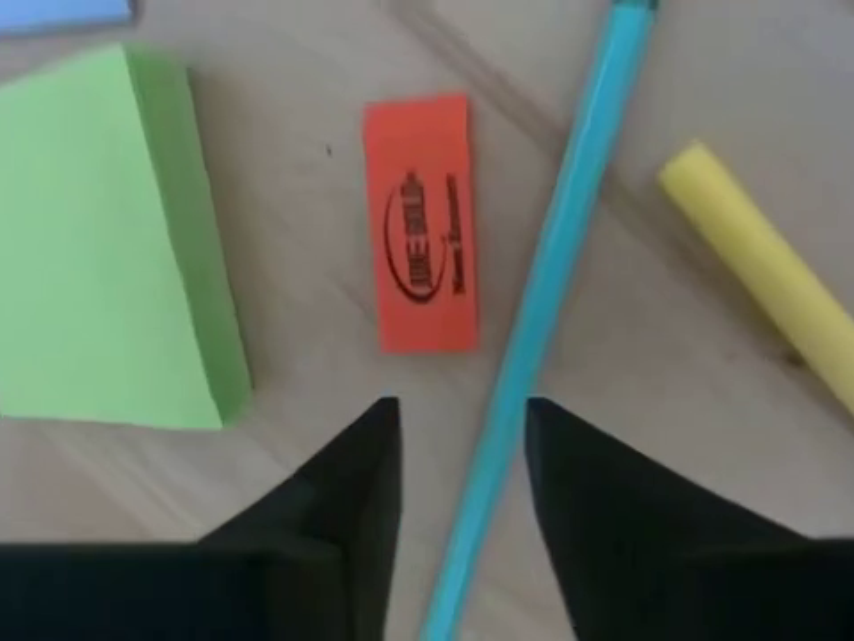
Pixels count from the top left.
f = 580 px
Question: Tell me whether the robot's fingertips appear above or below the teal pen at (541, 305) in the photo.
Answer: In the photo, the robot's fingertips are below the teal pen at (541, 305).

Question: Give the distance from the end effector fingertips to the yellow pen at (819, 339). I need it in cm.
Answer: 6.4cm in a straight line.

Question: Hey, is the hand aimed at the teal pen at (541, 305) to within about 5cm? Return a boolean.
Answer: True

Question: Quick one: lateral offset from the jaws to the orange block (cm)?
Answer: My estimate is 0.8cm to the left.

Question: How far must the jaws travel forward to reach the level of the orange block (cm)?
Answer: I'd say 1.6cm.

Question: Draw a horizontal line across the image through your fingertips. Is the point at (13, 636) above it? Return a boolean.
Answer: False.

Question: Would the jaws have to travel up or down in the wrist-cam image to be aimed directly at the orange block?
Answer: Up.

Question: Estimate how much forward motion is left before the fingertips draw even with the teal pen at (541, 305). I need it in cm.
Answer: Something like 1.1cm.

